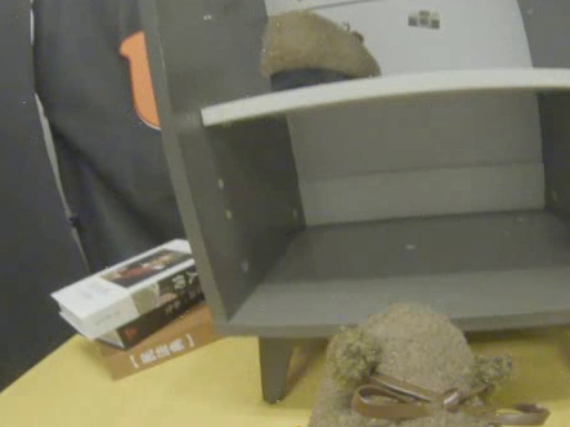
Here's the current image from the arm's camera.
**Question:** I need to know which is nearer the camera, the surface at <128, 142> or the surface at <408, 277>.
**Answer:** The surface at <408, 277>.

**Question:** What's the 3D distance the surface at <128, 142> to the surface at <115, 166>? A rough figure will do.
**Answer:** My estimate is 3 in.

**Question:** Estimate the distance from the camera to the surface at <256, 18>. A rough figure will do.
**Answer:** Somewhere near 20 in.

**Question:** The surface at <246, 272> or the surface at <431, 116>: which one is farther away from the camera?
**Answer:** the surface at <431, 116>

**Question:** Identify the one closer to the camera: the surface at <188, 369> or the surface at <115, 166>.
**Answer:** The surface at <188, 369>, I think.

